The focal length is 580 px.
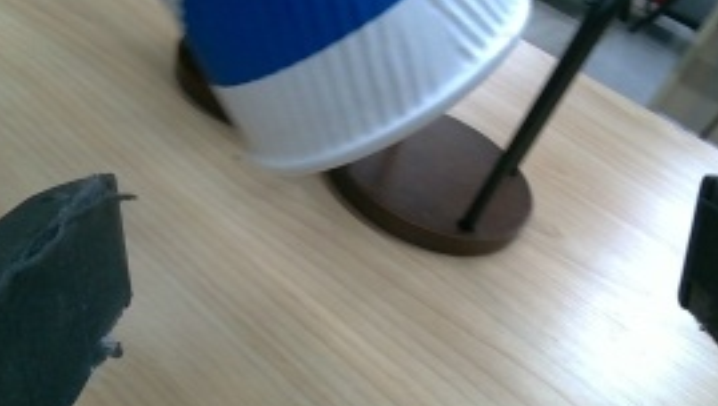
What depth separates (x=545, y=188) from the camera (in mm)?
331

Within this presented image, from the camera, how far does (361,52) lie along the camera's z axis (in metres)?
0.11

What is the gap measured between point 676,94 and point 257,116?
5.144 ft

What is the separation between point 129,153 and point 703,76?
1491 millimetres

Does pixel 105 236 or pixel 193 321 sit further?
pixel 193 321

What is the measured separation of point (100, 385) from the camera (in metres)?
0.17

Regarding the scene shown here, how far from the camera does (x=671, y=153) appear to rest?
1.398 feet

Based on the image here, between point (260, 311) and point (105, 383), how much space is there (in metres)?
0.05

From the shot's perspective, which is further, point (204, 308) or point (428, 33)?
point (204, 308)

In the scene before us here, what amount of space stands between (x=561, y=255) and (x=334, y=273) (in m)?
0.12

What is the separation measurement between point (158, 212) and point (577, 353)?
175 millimetres

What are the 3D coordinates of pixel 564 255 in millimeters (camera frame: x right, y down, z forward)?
(101, 25, 287)

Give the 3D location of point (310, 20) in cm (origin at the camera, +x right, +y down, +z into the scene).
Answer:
(-0.9, -3.4, 10.6)

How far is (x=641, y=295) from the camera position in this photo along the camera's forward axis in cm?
28.3

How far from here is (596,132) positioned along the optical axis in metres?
0.41

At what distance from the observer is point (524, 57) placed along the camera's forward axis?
1.583 feet

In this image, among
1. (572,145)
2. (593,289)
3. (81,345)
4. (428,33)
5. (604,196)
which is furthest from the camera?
(572,145)

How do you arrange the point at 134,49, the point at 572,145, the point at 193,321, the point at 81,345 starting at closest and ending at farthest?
the point at 81,345 → the point at 193,321 → the point at 134,49 → the point at 572,145

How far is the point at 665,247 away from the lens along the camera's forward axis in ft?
1.06

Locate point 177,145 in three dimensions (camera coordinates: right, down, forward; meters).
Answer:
(-0.081, -0.026, 0.257)

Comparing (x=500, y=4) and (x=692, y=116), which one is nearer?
(x=500, y=4)

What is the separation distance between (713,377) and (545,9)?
325.9 cm

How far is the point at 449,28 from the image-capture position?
0.367 feet
